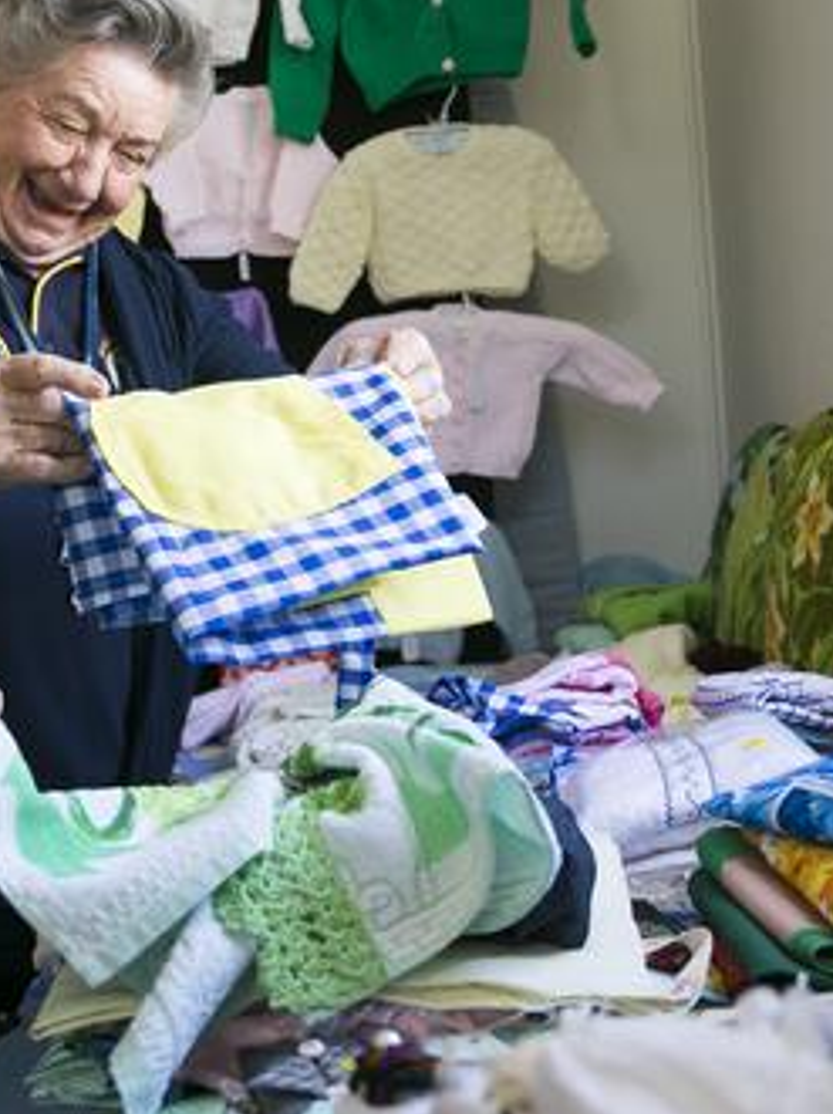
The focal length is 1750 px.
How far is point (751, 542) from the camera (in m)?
3.018
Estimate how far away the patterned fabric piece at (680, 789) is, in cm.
191.6
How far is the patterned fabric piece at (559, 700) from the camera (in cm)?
233.6
